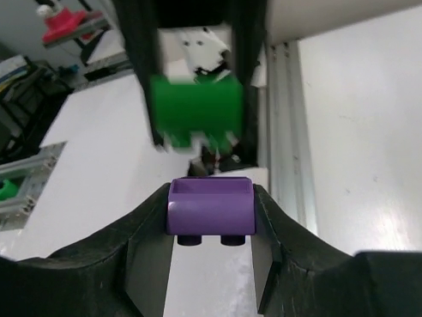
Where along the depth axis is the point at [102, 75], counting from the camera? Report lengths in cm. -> 107.5 cm
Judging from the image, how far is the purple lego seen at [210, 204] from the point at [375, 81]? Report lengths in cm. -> 54.4 cm
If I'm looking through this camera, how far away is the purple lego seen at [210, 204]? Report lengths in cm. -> 12.1 cm
